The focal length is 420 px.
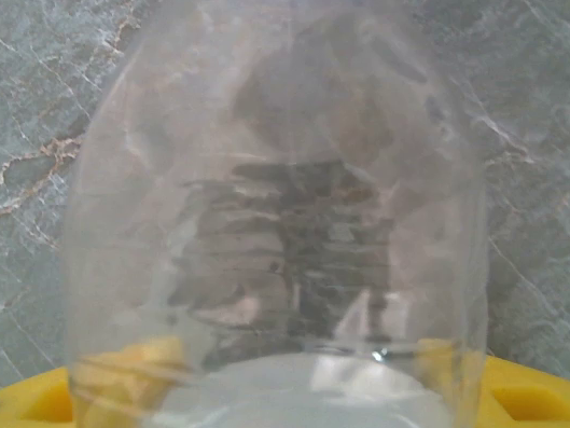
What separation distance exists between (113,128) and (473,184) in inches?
3.42

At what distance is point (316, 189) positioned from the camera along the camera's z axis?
9.8cm

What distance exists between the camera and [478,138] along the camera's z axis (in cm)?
9.0

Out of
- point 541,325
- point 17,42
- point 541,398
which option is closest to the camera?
point 541,398

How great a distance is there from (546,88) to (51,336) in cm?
13.6

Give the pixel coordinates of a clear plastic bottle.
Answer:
[274, 216]

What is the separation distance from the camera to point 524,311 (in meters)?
0.090

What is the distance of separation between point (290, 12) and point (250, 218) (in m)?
0.049

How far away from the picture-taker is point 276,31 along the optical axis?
0.096 m

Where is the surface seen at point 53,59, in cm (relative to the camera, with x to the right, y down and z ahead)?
(-6.0, -4.0, 10.9)

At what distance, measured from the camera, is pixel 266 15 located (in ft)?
0.315

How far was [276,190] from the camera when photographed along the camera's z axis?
3.94 inches

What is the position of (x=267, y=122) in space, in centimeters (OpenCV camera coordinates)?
(-0.4, -2.1, 9.8)

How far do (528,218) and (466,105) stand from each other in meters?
0.028

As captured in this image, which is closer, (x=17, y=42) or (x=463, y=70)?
(x=463, y=70)

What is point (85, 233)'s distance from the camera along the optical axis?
4.30 inches

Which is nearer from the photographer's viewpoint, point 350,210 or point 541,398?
point 541,398

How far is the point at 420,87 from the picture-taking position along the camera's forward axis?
0.091 m
